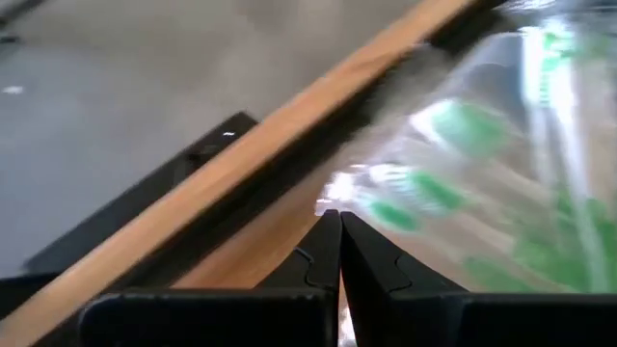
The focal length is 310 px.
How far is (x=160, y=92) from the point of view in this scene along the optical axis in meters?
1.113

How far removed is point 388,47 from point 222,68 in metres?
1.072

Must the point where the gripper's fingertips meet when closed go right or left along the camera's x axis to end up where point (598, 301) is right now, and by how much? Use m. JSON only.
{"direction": "right", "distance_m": 0.022}

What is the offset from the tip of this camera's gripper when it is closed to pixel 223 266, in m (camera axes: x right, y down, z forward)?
(-0.057, 0.029, 0.058)

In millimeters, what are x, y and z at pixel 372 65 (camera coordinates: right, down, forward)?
(37, -67, 186)

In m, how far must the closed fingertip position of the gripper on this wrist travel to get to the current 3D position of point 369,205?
0.030

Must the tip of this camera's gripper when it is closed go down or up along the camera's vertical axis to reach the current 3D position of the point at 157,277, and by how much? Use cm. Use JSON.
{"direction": "down", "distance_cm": 3.5}

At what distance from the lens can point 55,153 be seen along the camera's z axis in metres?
1.062

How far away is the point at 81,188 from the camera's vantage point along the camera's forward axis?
105.0cm

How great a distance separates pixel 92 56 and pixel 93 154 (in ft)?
1.225

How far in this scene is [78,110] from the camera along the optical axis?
1.090m

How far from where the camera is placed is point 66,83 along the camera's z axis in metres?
1.110

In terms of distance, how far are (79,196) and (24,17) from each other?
73.1 centimetres

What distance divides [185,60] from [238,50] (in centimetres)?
19.7

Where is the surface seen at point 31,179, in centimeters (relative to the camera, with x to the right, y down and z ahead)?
(-94.7, 1.0, 104.8)

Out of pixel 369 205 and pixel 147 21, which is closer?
pixel 369 205

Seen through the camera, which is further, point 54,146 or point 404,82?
point 54,146

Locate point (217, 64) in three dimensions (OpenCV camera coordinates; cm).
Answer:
(-34.3, -41.5, 114.6)

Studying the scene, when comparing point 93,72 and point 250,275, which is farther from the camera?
point 93,72

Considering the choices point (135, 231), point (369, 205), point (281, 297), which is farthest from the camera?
point (135, 231)

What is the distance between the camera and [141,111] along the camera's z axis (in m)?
1.097

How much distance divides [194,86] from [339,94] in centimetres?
107.9

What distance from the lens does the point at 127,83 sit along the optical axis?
3.656 ft

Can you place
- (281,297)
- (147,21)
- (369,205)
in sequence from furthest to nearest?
(147,21) > (369,205) > (281,297)

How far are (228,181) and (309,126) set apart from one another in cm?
5.5

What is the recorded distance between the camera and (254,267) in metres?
0.169

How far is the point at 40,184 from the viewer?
104.5cm
